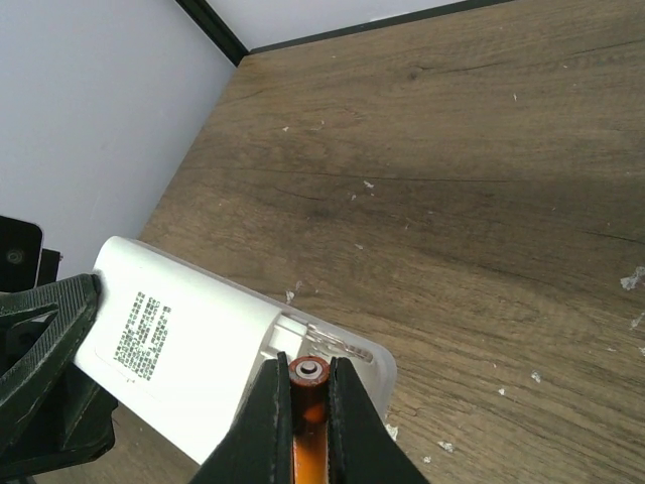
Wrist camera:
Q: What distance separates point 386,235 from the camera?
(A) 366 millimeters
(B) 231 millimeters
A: (A)
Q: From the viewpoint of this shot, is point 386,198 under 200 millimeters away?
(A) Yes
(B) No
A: (B)
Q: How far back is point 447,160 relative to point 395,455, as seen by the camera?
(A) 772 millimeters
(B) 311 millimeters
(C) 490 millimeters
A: (B)
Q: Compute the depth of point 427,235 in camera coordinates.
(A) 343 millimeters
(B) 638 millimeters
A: (A)
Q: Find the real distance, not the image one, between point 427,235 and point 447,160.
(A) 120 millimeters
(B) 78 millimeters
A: (B)
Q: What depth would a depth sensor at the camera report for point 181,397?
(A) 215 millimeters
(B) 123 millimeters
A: (B)
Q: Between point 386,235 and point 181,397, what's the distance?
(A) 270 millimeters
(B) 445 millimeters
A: (A)
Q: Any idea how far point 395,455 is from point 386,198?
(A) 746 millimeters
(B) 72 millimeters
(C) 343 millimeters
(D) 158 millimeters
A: (C)
